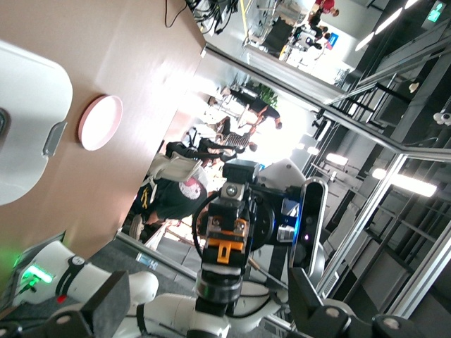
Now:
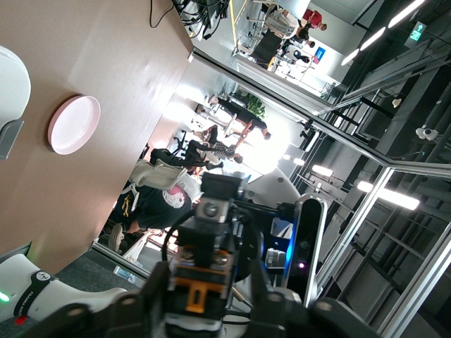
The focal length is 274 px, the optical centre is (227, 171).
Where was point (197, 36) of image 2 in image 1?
[209, 31]
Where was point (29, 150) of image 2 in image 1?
[63, 147]
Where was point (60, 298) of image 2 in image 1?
[94, 280]
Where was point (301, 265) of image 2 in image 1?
[307, 237]
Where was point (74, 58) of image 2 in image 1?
[100, 61]
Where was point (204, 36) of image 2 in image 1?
[216, 31]
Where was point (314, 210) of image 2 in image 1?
[317, 192]
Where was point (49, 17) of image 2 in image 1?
[80, 28]
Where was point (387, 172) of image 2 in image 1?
[400, 159]
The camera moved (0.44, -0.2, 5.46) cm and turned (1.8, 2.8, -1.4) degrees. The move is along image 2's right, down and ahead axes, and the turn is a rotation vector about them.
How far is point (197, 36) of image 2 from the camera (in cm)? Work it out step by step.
Same point in image 1: (209, 31)
Lens distortion: small
With the camera's turn undone = (209, 31) rotated by (-1.8, -2.8, 1.4) degrees = (199, 41)
Parallax in y = 41 − 36 = 5 px, too small to triangulate
Depth ≈ 134.1 cm
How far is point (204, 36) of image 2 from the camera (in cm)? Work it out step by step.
Same point in image 1: (216, 31)
Lens distortion: small
With the camera's turn undone = (216, 31) rotated by (-1.8, -2.8, 1.4) degrees = (206, 41)
Parallax in y = 41 − 36 = 5 px, too small to triangulate
Depth ≈ 138.1 cm
